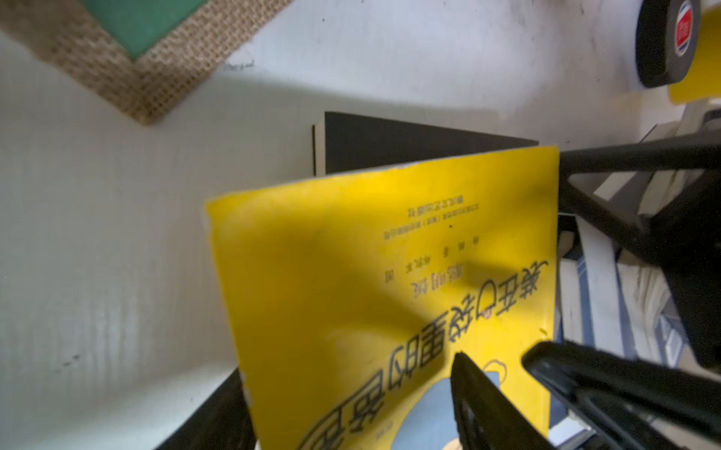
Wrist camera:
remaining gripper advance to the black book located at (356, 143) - 47 millimeters
